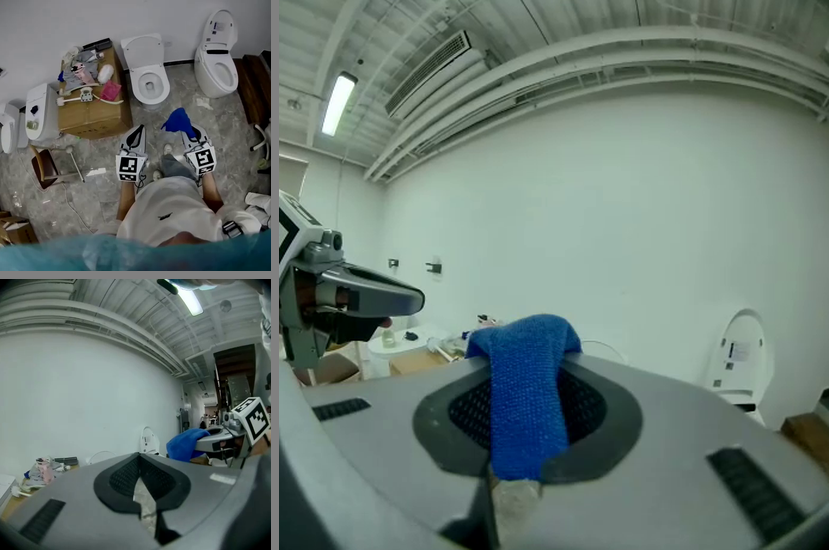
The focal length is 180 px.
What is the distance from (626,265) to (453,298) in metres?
1.532

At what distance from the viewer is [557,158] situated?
124.7 cm

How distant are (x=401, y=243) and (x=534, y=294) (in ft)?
7.553

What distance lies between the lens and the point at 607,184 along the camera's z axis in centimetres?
112.5

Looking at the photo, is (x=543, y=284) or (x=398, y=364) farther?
(x=543, y=284)

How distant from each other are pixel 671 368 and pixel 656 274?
575 millimetres

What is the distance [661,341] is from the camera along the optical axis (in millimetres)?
1000

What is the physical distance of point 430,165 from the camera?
1897 mm

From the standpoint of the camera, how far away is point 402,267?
2025 mm

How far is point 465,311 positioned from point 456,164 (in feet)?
5.465

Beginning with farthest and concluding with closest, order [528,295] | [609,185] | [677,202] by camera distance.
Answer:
[528,295] > [609,185] > [677,202]

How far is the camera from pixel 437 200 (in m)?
1.769

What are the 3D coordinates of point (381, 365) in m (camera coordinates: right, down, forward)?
(-1.227, 0.699, 0.900)

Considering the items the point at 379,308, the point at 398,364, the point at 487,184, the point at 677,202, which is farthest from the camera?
the point at 487,184

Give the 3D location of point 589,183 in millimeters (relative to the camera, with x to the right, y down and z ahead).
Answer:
(257, -629, 1167)

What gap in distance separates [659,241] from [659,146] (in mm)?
661

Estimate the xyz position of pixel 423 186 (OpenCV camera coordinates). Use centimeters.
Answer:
(-178.5, -121.1, 192.6)

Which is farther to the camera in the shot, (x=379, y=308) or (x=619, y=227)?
(x=619, y=227)

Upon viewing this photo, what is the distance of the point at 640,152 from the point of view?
40.74 inches

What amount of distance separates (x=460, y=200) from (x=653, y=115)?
73.27 inches

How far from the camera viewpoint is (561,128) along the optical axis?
1.233m

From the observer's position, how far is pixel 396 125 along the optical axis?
1361 mm
